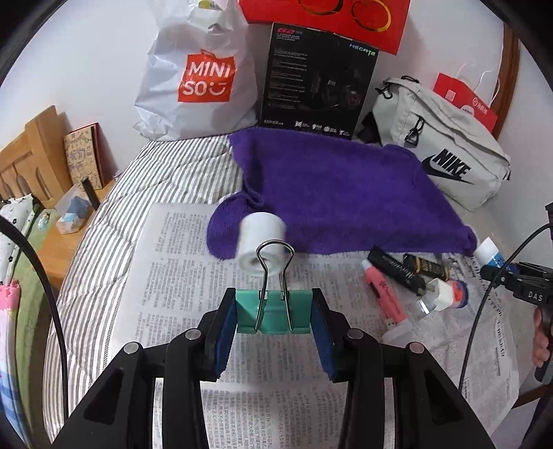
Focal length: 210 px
Question: Can you estimate how far the newspaper at pixel (179, 293) is from the black box at pixel (318, 79)? Report lengths in metres. Leave out the unit.
Answer: 0.418

Question: How much distance separates the camera from the black box at pixel (318, 79)? Report lengths in metres. Leave out the unit.
Answer: 0.314

Question: Could you estimate how far the white shopping bag at pixel (197, 75) is from the camera? Report lengths in metres. Leave out the unit.
Answer: 0.240

Question: Please compare the white jar at pixel (261, 242) and the purple towel at pixel (338, 193) and say which is nearer to the camera.
Answer: white jar

Question: the newspaper at pixel (179, 293) further from lens than the spot at (441, 233)
Return a boolean.
Answer: false

